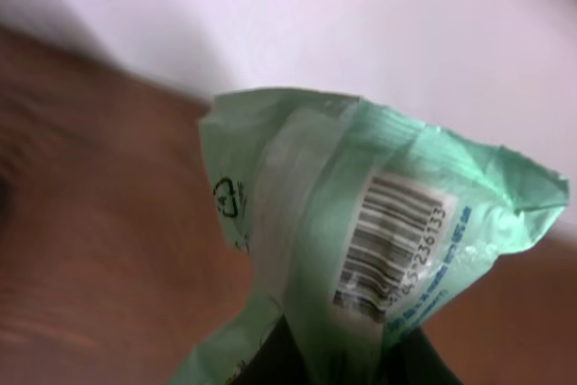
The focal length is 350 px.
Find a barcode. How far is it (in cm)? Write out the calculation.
Position in the image: (398, 234)
Endpoints: (364, 315), (415, 183)
Size in the image = √((415 - 364)² + (315 - 183)²) = 142 px
Actual size ≈ 2.8 cm
Depth = focal length · actual size / size in the image = 350 · 2.8 / 142 = 6.9 cm
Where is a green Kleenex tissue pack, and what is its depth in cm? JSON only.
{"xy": [374, 208], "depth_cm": 7.0}
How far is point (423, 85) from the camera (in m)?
0.475
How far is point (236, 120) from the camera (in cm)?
9.6
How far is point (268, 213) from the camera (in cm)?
8.2
